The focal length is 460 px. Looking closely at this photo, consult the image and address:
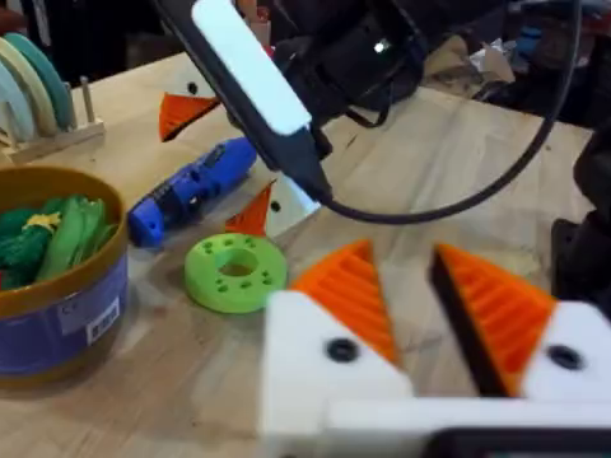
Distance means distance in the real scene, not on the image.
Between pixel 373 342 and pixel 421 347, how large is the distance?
0.896ft

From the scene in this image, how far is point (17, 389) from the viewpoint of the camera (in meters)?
0.295

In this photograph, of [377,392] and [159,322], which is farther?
[159,322]

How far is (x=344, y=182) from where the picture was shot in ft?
1.901

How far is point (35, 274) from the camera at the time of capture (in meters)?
0.274

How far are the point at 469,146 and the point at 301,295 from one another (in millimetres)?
655

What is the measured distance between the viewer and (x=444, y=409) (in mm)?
90

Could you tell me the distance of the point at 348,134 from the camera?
27.66 inches

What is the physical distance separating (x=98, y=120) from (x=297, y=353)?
575 mm

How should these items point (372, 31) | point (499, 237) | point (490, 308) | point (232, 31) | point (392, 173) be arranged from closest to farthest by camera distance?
point (490, 308) → point (232, 31) → point (372, 31) → point (499, 237) → point (392, 173)

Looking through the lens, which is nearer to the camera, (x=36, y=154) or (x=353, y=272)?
(x=353, y=272)

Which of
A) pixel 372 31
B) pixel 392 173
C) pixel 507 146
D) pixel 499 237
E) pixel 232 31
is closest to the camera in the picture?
pixel 232 31

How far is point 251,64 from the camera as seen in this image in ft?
0.747

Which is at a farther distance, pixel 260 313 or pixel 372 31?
pixel 260 313

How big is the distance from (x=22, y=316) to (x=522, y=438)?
251mm

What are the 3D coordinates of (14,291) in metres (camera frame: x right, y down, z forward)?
(-0.151, 0.033, 0.236)

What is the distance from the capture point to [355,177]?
0.593 meters

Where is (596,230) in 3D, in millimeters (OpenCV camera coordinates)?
(255, 2, 414)

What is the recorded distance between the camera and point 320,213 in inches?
20.26

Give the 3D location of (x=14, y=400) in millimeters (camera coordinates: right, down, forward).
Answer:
(-186, 109, 290)

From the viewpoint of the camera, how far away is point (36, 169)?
33.7cm

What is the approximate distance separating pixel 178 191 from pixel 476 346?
0.367m

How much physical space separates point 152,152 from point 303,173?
0.391 meters
